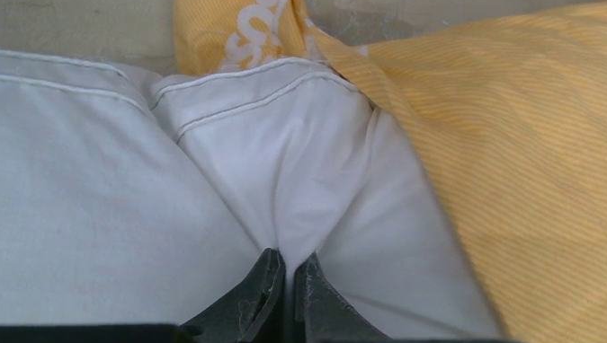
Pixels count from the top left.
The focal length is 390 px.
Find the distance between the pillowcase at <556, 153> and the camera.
145 millimetres
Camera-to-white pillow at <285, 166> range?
150 millimetres
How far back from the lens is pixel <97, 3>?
282 millimetres
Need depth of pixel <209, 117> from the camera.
162 millimetres
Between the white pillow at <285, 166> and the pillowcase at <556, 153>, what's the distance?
104 millimetres
